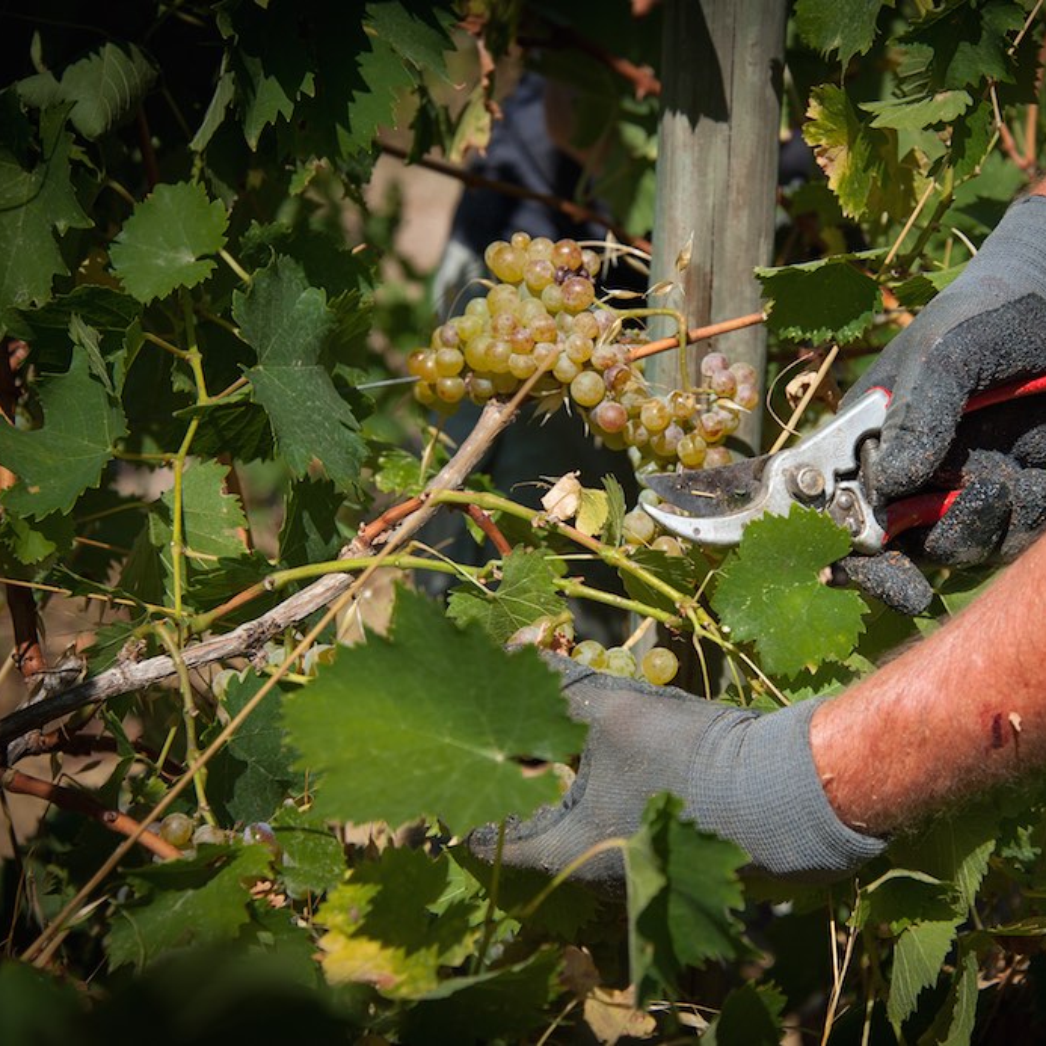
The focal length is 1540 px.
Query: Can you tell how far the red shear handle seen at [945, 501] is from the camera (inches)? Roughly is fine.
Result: 27
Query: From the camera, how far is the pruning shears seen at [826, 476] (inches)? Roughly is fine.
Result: 27
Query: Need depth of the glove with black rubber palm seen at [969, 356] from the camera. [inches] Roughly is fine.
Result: 26
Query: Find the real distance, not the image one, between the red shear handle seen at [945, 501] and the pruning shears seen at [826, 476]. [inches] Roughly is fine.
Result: 2
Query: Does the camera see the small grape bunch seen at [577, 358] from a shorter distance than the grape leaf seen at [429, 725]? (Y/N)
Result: N.
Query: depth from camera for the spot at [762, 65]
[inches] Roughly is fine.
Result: 27
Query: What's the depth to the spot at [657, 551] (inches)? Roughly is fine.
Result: 26
